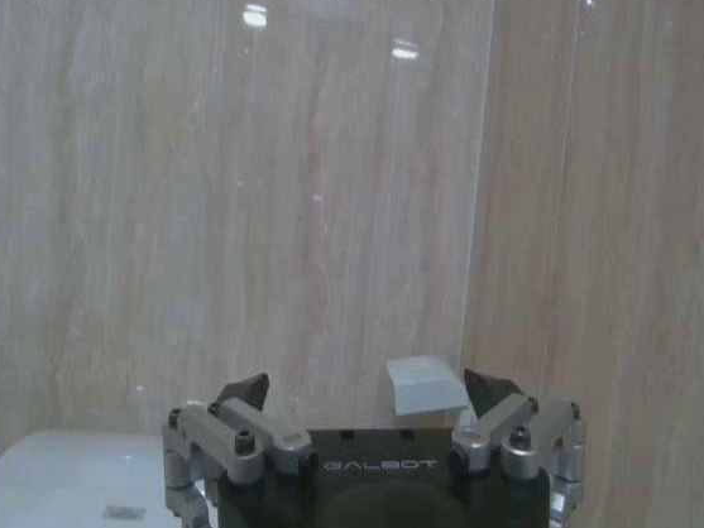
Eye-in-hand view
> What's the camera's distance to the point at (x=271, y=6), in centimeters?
The point at (x=271, y=6) is at a depth of 68.8 cm.
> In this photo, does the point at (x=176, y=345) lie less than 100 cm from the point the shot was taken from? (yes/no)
Yes.
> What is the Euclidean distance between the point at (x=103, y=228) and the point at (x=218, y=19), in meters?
As the crow flies, the point at (x=103, y=228) to the point at (x=218, y=19) is 0.327 m.
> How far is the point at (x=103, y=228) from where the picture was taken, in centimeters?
The point at (x=103, y=228) is at a depth of 68.3 cm.
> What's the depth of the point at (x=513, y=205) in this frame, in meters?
The camera sees the point at (x=513, y=205) at a depth of 0.609 m.
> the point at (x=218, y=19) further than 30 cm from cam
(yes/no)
Yes.
